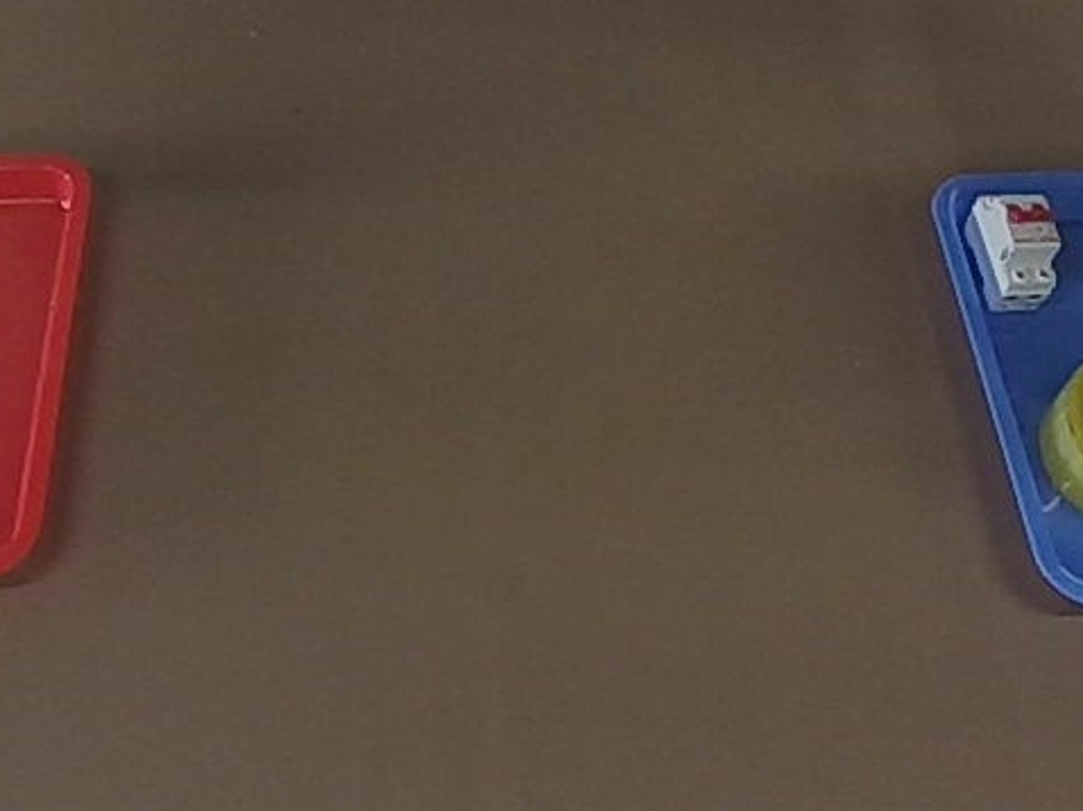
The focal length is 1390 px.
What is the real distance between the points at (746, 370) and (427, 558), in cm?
26.7
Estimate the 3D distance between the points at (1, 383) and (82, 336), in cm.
6.4
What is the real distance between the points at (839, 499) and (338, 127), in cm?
47.7
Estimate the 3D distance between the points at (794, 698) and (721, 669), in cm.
4.7
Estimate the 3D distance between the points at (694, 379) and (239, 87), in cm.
44.1
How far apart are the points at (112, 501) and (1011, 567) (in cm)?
59.5
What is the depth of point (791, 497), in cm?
94.2
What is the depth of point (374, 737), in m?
0.84
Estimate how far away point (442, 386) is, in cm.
98.4
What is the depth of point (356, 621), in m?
0.88
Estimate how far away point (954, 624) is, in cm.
89.3
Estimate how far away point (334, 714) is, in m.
0.85
